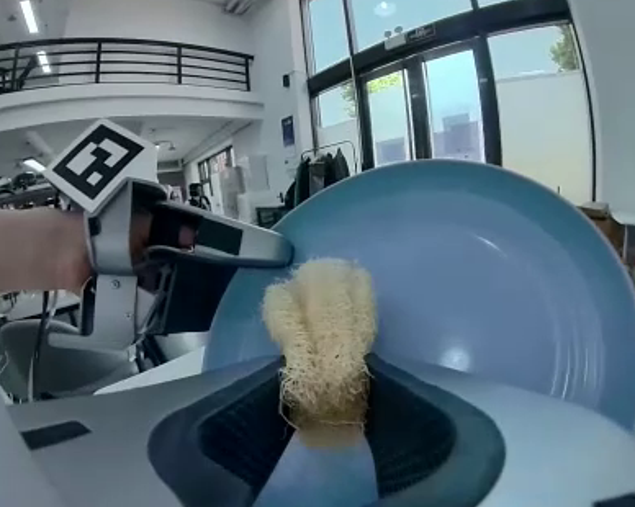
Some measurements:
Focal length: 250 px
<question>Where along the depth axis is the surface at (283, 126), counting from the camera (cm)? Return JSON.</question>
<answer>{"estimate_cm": 365.6}</answer>
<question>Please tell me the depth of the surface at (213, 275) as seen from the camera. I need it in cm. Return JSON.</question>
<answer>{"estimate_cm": 20.0}</answer>
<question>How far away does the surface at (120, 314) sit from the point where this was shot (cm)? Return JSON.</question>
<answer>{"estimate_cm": 13.9}</answer>
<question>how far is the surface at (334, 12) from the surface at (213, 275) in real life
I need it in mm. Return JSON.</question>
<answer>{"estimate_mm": 4340}</answer>
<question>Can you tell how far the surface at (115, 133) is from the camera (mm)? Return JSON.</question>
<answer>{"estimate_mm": 141}</answer>
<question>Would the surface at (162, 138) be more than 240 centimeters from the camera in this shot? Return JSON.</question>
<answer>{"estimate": true}</answer>
